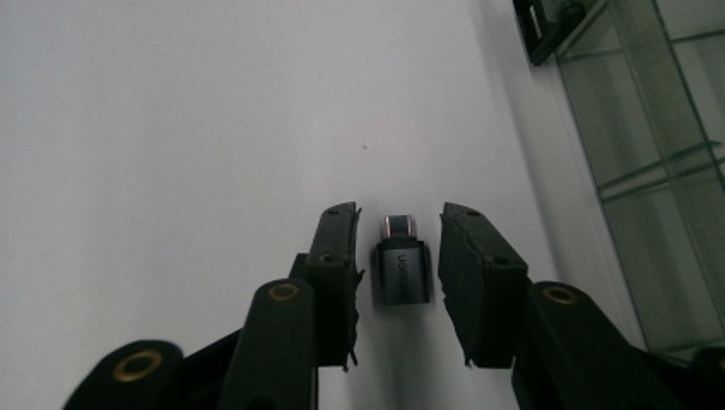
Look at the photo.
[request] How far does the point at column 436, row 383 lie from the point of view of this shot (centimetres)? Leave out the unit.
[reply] 10.7
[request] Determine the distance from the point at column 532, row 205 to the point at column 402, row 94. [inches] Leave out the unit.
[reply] 2.2
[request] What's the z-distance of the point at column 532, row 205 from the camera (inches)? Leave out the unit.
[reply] 4.6
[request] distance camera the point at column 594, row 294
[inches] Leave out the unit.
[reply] 4.4
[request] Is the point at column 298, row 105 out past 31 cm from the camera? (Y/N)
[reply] N
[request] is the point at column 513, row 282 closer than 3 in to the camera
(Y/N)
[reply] Y
